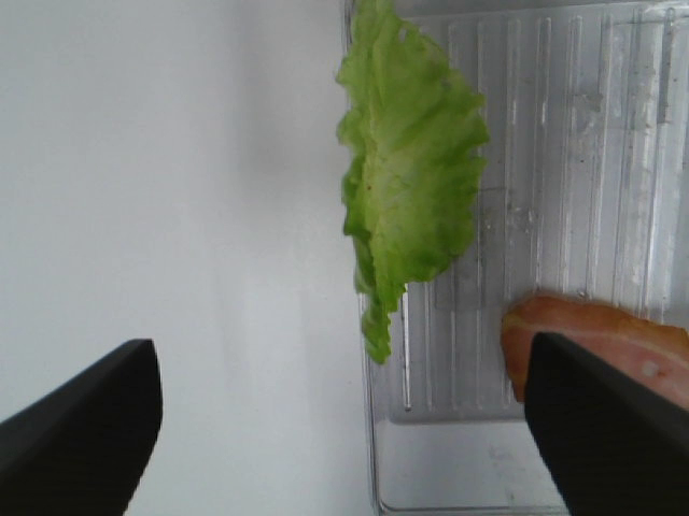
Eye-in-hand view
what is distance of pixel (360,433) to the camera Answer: The camera is 24.8 centimetres from pixel (360,433).
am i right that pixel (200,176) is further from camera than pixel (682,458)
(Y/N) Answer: Y
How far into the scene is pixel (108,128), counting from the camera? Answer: Approximately 21.7 centimetres.
